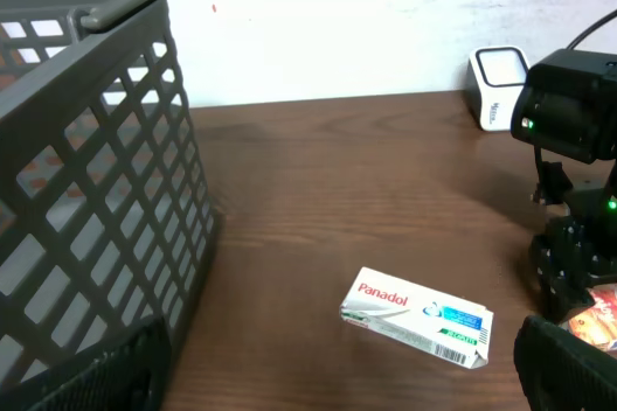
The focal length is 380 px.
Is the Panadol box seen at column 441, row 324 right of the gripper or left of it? right
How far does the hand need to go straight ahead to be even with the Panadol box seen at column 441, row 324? 177 millimeters
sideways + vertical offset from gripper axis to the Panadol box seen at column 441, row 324 right by 86 millimeters and down by 167 millimeters
